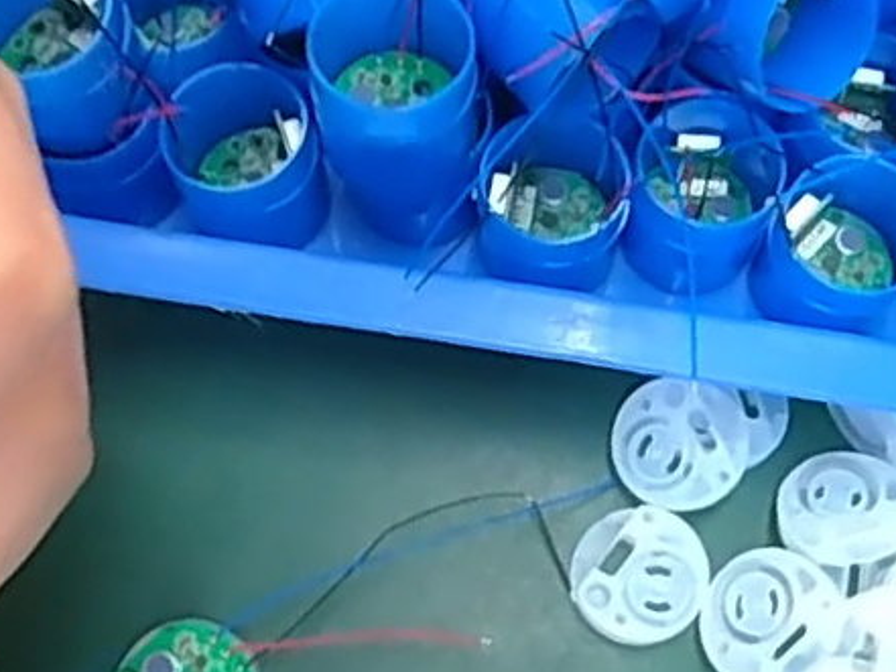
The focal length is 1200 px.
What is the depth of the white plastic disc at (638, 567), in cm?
23.4
